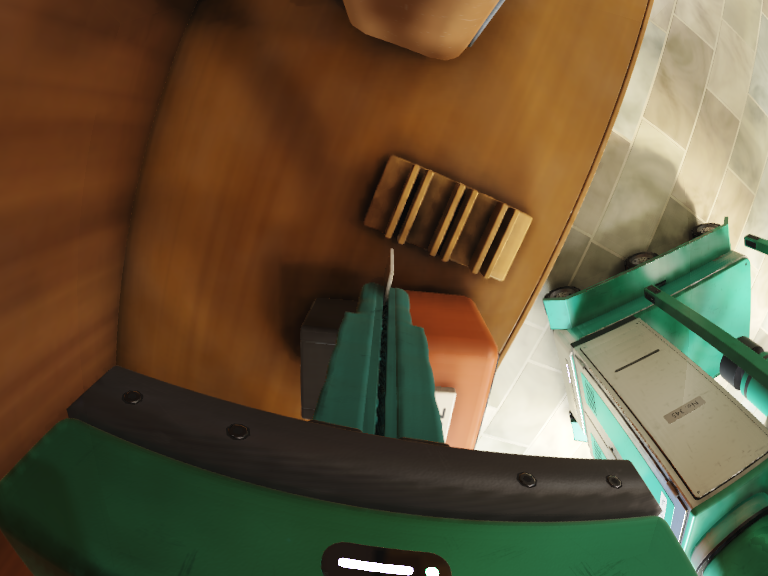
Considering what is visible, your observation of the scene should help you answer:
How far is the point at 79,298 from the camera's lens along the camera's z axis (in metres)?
0.250

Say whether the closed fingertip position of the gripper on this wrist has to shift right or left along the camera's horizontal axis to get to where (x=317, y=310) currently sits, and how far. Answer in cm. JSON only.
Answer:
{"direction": "left", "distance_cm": 4.8}

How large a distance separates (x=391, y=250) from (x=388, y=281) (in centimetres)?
4.4

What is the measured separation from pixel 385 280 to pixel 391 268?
17mm

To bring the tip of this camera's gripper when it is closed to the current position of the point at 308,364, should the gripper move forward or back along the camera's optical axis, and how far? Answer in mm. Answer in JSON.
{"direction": "forward", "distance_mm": 58}

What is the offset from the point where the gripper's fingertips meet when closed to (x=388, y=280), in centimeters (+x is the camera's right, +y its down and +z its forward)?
(0.3, -1.3, -2.3)

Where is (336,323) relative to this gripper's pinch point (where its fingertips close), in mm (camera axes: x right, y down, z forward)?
(-32, 15, 59)

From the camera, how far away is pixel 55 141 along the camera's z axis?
0.549ft

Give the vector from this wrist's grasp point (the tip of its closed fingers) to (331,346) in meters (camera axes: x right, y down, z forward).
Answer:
(-0.034, 0.030, 0.053)

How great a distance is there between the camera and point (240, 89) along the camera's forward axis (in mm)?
261

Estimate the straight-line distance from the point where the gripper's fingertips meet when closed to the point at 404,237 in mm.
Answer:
79

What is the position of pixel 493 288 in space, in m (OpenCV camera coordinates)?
(0.089, 0.000, 0.308)

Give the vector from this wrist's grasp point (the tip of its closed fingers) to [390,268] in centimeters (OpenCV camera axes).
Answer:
(0.4, -1.9, -1.8)

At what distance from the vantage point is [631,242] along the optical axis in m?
1.007

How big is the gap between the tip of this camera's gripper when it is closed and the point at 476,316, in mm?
86

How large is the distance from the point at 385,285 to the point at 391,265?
10 millimetres

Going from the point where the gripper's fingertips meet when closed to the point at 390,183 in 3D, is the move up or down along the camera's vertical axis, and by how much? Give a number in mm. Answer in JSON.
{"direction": "up", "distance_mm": 85}

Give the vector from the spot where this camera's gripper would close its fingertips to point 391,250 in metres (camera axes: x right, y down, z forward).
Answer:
(0.006, -0.032, 0.017)

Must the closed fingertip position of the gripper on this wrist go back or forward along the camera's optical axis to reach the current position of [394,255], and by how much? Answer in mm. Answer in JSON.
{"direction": "forward", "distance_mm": 94}

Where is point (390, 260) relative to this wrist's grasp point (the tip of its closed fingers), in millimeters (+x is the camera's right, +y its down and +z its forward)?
(5, -24, -3)
